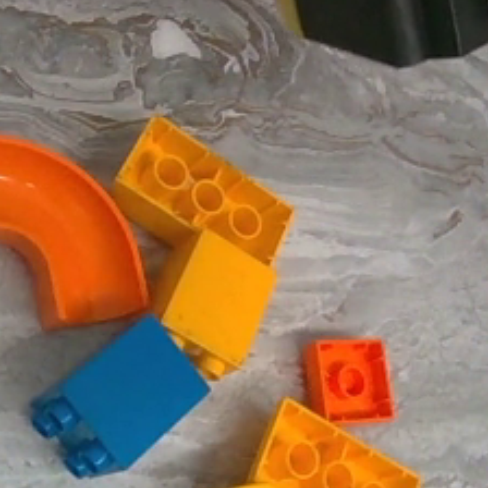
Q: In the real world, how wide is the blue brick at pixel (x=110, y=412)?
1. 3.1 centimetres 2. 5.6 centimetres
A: 1
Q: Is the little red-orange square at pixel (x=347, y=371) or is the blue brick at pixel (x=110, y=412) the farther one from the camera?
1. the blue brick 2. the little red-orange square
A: 2
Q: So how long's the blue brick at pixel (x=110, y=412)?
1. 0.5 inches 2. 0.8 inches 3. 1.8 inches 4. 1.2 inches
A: 3
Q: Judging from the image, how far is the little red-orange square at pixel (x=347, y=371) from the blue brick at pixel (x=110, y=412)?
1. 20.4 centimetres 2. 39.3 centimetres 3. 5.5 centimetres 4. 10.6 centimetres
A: 4
